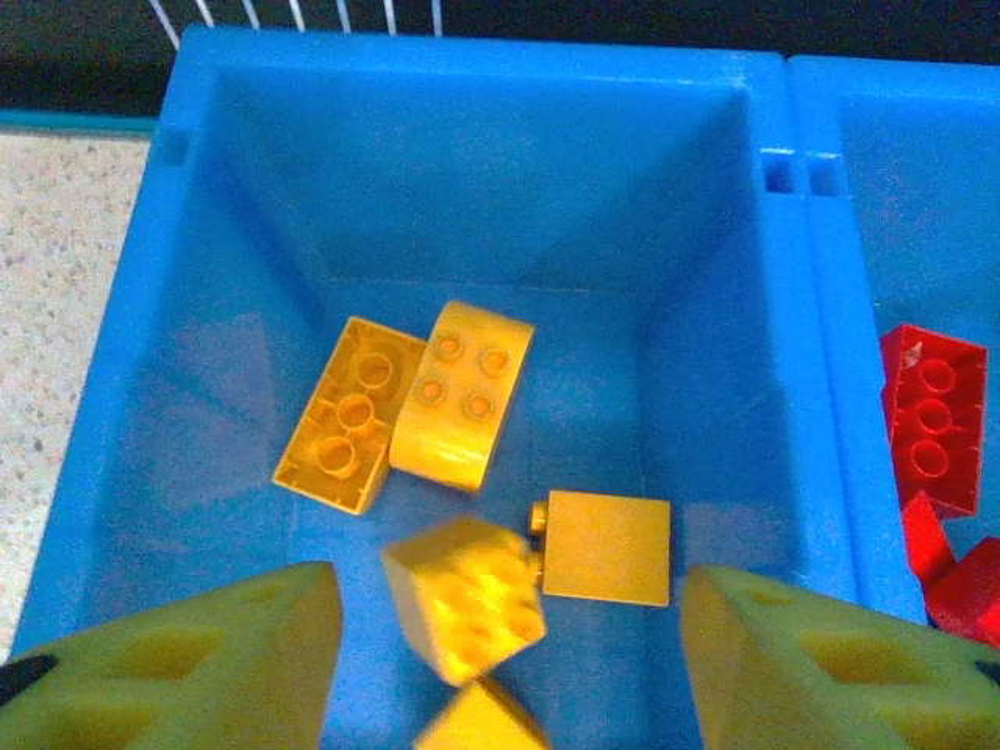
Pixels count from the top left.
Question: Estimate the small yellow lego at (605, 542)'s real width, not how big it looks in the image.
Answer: roughly 3.9 cm

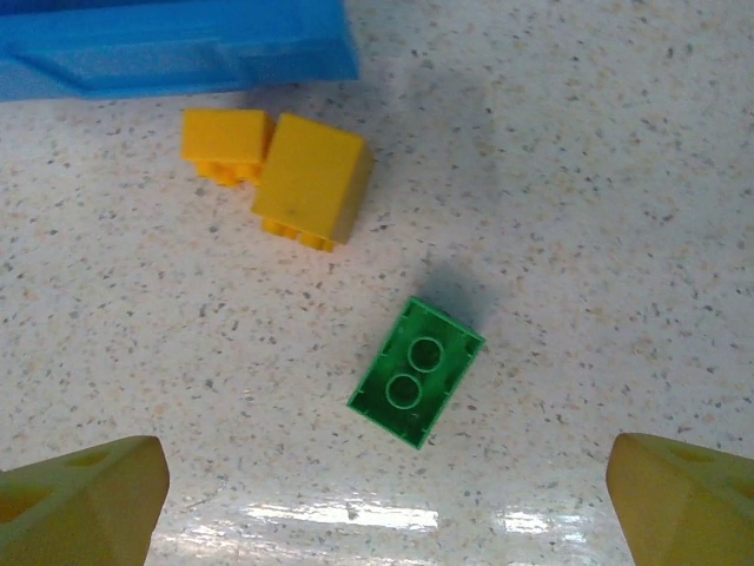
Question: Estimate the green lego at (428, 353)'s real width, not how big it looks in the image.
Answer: roughly 3.1 cm

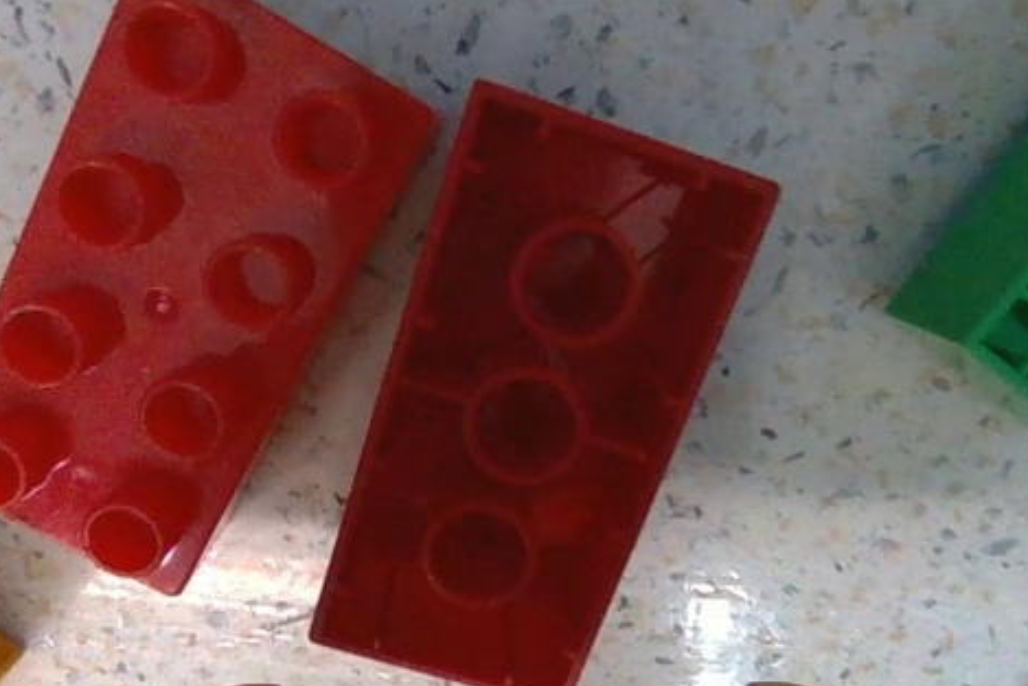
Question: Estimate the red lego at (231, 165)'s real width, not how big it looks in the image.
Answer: roughly 3.2 cm

